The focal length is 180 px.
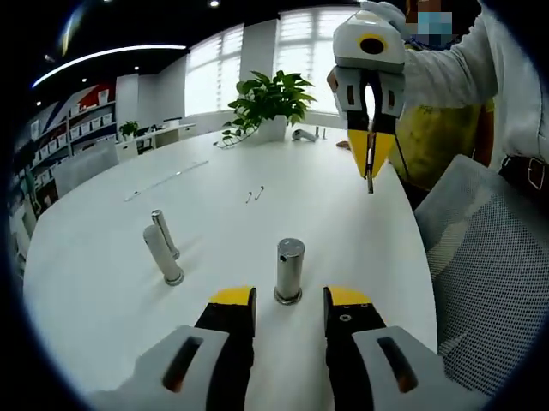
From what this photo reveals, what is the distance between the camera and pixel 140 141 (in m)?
2.771

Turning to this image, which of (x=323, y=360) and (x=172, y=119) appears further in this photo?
(x=172, y=119)

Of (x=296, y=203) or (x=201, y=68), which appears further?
(x=201, y=68)

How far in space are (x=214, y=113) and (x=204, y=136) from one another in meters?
2.332

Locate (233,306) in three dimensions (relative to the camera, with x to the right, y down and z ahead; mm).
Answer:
(-28, 51, 81)

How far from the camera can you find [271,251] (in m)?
0.210

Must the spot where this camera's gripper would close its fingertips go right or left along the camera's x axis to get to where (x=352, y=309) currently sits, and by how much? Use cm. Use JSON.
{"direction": "right", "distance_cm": 3.0}

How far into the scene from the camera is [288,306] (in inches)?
5.77

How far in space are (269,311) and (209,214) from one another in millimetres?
186

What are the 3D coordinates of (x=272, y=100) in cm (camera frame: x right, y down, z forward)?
(-6.5, -47.2, 69.1)

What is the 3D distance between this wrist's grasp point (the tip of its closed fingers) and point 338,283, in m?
0.075

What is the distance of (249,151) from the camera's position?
2.053ft

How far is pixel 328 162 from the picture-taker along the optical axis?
55.1 centimetres

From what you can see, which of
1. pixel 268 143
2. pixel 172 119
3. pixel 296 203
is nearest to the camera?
pixel 296 203

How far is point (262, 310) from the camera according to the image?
142 millimetres

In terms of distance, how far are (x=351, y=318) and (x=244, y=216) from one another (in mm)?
224

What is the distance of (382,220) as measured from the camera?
0.273 meters

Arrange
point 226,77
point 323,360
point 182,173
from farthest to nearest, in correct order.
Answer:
1. point 226,77
2. point 182,173
3. point 323,360

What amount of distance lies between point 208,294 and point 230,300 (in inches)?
3.33

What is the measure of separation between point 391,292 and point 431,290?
0.061 m

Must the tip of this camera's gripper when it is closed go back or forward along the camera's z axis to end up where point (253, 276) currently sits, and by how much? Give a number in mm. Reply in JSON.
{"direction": "forward", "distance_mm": 60}

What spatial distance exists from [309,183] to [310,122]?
2.142 m

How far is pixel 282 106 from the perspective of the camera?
0.721 metres

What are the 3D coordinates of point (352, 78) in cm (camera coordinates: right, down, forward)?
(7.3, -14.5, 15.4)

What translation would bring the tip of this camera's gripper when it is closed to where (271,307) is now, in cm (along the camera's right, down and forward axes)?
(-1.8, 3.1, 2.9)

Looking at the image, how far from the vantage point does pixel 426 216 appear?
0.885 feet
